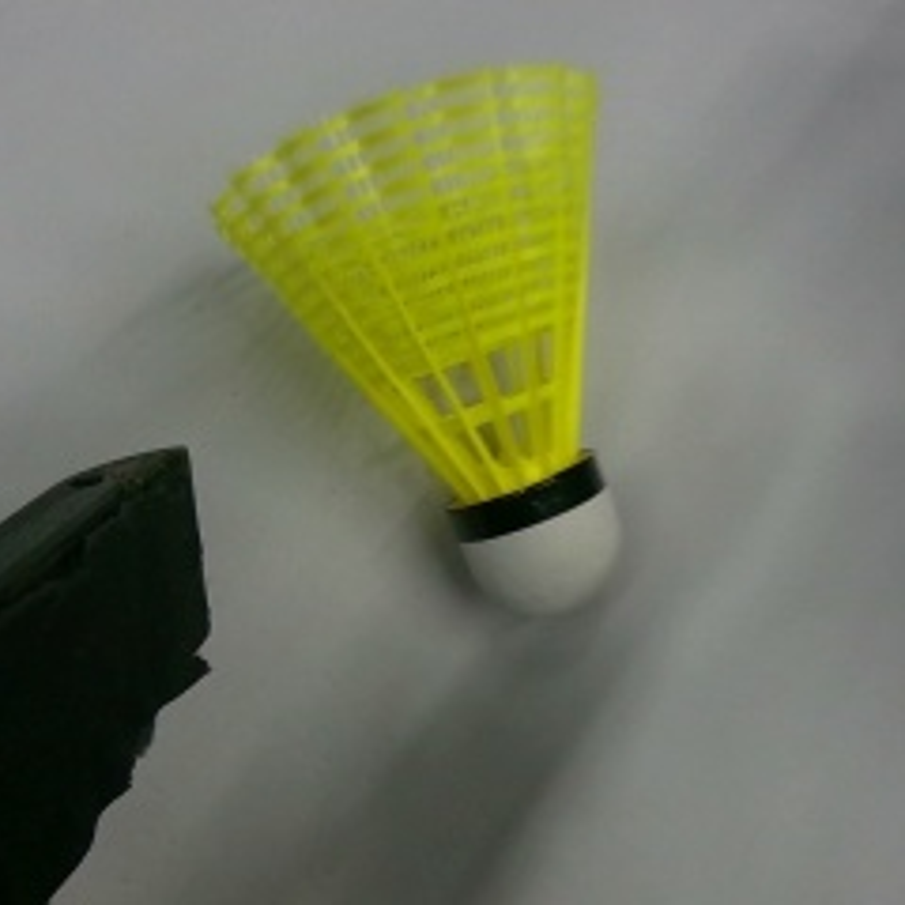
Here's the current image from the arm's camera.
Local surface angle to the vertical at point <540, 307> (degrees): 53°
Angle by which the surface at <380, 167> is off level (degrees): 42°
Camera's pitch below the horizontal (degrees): 74°
